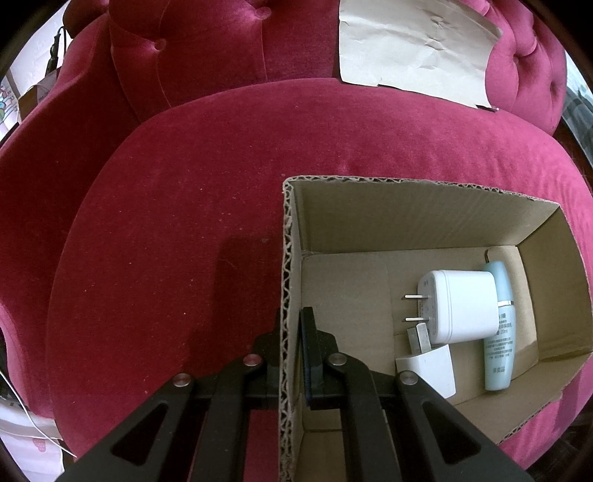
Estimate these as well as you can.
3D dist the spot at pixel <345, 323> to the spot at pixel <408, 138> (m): 0.201
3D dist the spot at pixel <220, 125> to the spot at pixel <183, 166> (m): 0.076
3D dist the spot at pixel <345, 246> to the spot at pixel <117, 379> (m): 0.201
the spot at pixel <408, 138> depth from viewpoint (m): 0.197
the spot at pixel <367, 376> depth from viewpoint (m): 0.067
